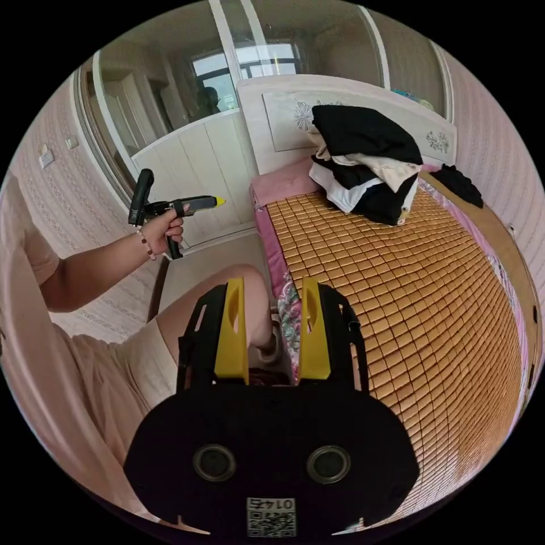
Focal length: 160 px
**Which is more close to camera, the point at column 368, row 340 or the point at column 223, row 403?**
point at column 223, row 403

**The point at column 403, row 205 is it farther from camera than the point at column 200, row 399? Yes or no?**
Yes.

**Need the closer of the point at column 338, row 162 and the point at column 195, row 397 to the camera.**
point at column 195, row 397

**What's the straight distance from the point at column 223, row 403 over to the point at column 195, row 397, in millimeters?**
11

**How far apart are the point at column 338, row 162 and the point at column 355, row 208 in real space, point to point, in millimeters?**
166

**Say how far the point at column 403, row 205 is from the point at column 368, row 340. I need it in millimeters.**
441

